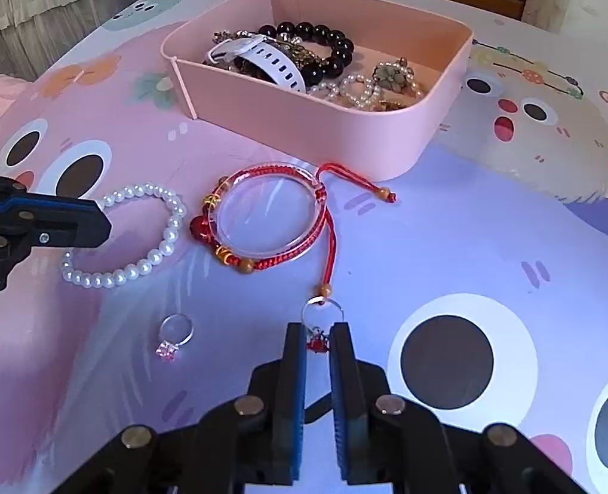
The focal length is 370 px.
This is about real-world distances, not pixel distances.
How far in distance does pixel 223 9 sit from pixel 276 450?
276mm

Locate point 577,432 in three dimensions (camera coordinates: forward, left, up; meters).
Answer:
(0.110, -0.117, -0.082)

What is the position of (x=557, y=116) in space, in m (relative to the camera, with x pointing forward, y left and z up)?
(0.202, -0.180, 0.092)

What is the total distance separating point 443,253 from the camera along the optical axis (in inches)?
6.31

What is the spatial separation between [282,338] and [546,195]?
0.525 feet

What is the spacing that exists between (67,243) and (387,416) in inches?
5.91

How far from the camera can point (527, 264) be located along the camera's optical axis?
5.99 inches

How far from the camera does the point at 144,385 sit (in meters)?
0.142

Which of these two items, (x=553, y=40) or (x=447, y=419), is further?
(x=553, y=40)

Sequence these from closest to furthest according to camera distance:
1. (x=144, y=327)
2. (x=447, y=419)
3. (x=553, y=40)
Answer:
(x=447, y=419) → (x=144, y=327) → (x=553, y=40)

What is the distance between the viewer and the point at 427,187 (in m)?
0.180

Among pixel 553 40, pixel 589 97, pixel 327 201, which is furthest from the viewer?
pixel 553 40

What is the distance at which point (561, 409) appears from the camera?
116mm

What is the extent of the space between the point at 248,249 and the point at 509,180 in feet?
0.476

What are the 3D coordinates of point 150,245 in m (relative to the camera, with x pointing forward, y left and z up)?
(0.178, 0.080, 0.000)

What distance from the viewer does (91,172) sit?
215mm

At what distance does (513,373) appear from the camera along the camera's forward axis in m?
0.129

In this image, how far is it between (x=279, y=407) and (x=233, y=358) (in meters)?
0.074

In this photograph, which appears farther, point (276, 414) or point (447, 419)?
point (447, 419)

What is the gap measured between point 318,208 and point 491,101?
151mm

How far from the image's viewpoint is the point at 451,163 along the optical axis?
0.186 metres

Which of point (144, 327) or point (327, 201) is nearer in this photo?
point (144, 327)

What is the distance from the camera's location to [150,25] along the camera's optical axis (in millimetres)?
332
